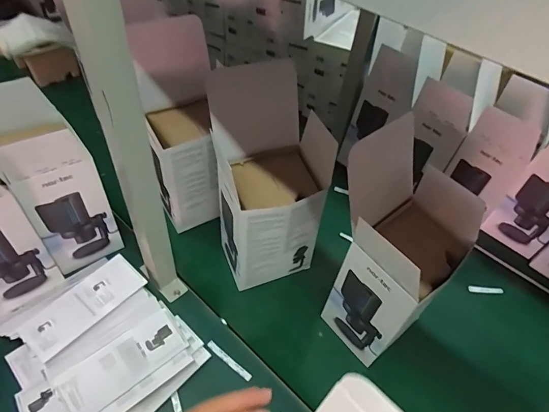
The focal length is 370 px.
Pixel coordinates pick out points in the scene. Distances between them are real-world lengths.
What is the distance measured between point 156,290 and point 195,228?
180 mm

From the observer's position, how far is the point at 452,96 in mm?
663

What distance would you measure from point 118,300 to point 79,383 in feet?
0.417

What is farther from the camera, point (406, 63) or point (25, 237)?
point (406, 63)

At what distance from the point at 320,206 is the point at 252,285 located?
0.211m

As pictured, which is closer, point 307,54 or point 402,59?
point 402,59

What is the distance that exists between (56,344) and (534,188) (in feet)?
2.829

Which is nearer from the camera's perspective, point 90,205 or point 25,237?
point 25,237

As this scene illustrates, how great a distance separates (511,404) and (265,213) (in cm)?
91.8

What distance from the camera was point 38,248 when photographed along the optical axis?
59.2cm

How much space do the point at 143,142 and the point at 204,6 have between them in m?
0.593

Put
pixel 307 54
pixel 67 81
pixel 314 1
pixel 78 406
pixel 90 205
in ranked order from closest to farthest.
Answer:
pixel 78 406 < pixel 90 205 < pixel 314 1 < pixel 307 54 < pixel 67 81

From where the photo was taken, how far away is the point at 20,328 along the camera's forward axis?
56.0 centimetres

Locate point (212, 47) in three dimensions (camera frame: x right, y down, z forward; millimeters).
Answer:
(-184, -470, 1104)

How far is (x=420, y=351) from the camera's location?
3.434 ft

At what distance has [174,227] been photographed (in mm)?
775

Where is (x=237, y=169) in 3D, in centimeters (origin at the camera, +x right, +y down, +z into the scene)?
(-5.8, -5.8, 59.2)

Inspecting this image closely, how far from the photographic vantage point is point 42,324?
22.23 inches

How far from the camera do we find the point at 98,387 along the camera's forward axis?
1.784 feet

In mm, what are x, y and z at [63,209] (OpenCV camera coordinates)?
(-333, 6, 588)

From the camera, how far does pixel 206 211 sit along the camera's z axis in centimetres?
77.5

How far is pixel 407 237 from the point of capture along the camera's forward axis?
1.746 ft

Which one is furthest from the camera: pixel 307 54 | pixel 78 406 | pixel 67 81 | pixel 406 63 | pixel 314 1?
pixel 67 81
